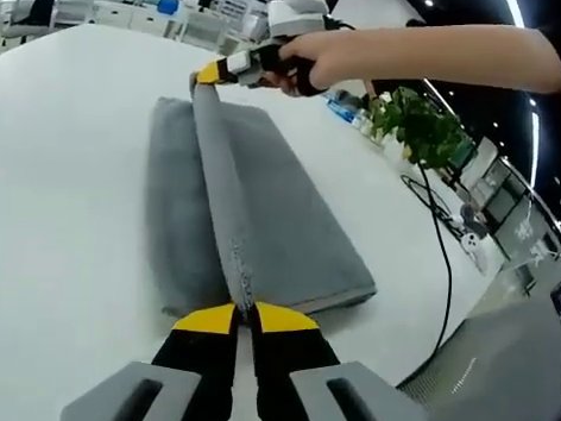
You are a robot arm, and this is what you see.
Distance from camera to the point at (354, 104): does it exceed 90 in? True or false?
false
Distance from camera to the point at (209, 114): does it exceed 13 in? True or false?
false
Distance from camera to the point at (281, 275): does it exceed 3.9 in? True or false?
true
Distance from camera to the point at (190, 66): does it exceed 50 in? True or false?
false
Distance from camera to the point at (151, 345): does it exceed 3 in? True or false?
true
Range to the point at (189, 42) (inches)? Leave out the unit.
81.6
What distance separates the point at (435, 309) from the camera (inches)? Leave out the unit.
11.7
